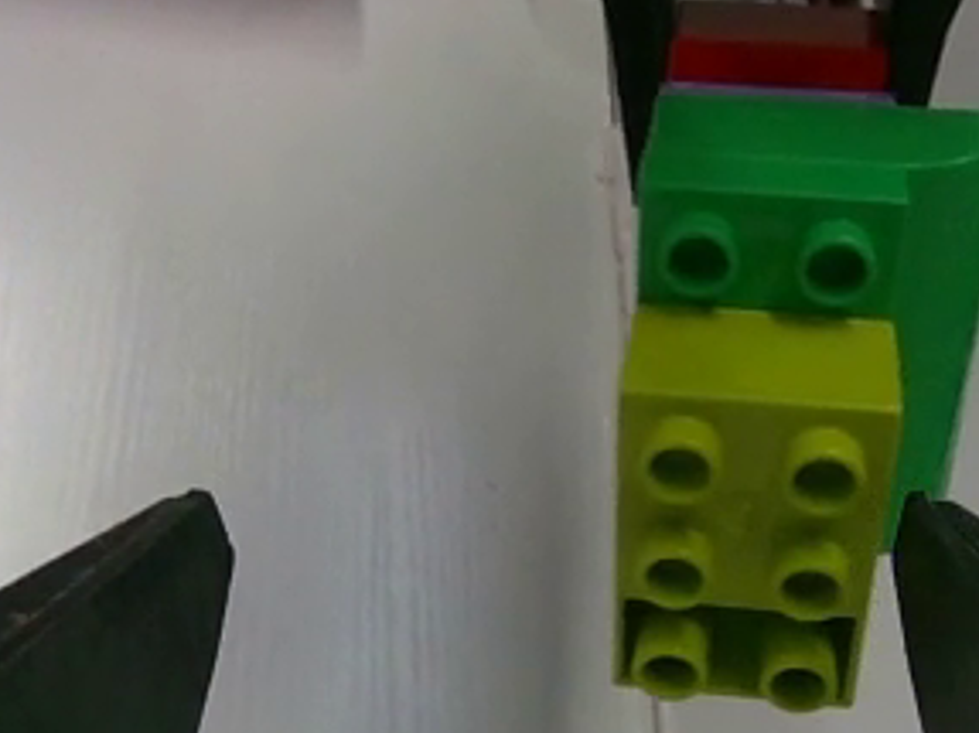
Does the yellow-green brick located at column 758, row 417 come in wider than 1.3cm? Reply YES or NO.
YES
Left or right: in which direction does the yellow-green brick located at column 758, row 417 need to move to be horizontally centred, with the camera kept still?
left
